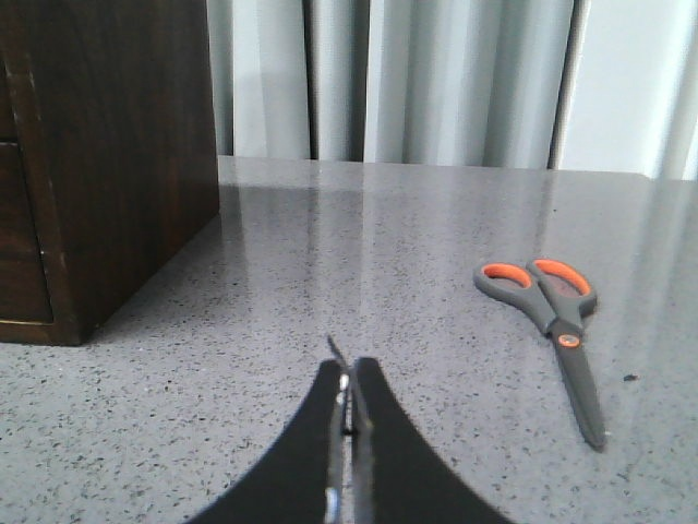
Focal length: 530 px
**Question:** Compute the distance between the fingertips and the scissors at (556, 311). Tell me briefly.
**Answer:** The fingertips are 257 millimetres from the scissors at (556, 311).

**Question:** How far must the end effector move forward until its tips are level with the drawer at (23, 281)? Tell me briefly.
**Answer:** Roughly 168 millimetres ahead of the tips.

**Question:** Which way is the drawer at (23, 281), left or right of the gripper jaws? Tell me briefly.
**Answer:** The drawer at (23, 281)? left.

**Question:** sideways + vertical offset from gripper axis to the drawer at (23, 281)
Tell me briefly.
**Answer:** The gripper should go 174 millimetres left and 45 millimetres down.

